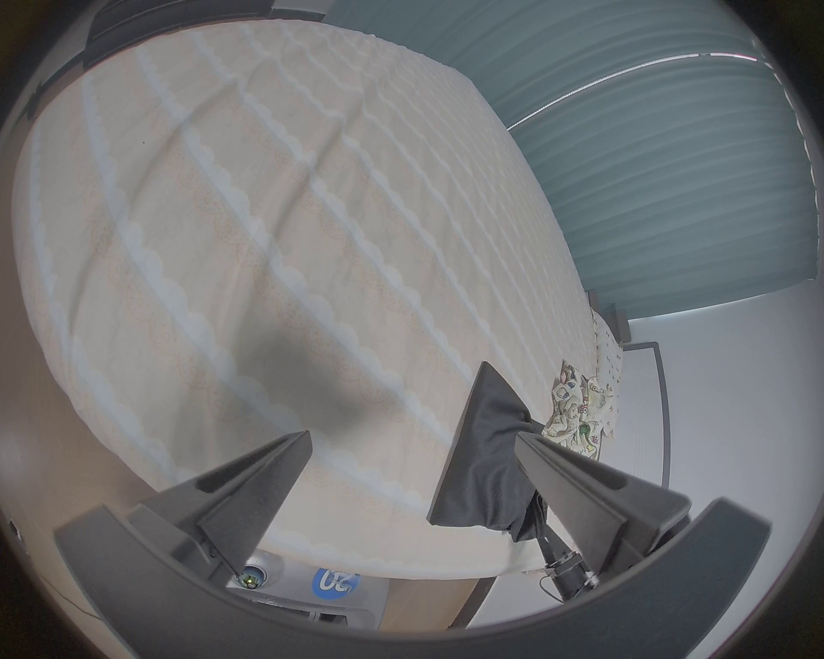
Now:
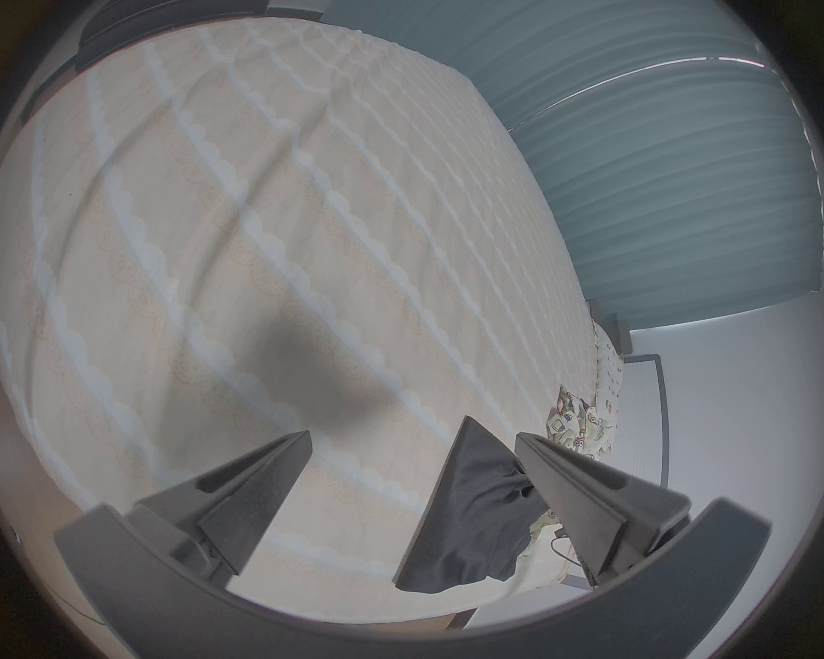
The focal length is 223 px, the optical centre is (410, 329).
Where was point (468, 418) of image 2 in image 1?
[484, 364]
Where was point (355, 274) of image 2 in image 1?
[396, 232]
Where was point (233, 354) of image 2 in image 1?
[307, 278]
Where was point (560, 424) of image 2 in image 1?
[564, 391]
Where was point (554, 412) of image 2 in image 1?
[558, 382]
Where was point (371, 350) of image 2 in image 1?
[410, 291]
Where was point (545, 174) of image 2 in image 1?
[543, 169]
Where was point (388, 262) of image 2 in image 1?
[419, 227]
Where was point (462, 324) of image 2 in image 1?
[477, 284]
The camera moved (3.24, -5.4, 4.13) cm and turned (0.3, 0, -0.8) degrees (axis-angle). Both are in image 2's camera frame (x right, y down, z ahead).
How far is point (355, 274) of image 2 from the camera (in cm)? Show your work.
Same point in image 1: (396, 232)
Lens distortion: small
Without the rotation = (396, 232) rotated by (-0.3, 0, 0.8) degrees = (397, 233)
Shift in x = 397 - 355 = 42 px
Pixels from centre = 397 - 410 = -13 px
Depth = (focal length * move right - pixels from centre * move ahead) / shift = (223 * 3.24 - (-13) * 4.13) / 42 = (722.52 - (-53.69)) / 42 = 776.21 / 42 = 18.5 cm
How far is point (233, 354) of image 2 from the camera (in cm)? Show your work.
Same point in image 1: (307, 278)
Lens distortion: too large to triangulate
Depth by eye ≈ 11.6 cm
